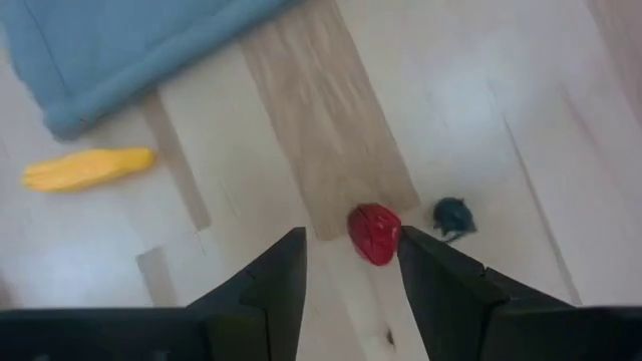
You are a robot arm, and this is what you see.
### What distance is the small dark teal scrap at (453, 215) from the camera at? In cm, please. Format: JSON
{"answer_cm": 13.3}

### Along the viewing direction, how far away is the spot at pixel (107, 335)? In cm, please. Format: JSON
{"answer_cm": 3.5}

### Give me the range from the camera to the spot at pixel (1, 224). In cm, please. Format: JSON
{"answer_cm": 16.5}

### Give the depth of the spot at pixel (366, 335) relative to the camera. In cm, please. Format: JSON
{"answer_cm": 14.0}

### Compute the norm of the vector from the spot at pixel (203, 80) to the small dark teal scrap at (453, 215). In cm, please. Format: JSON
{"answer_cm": 12.4}

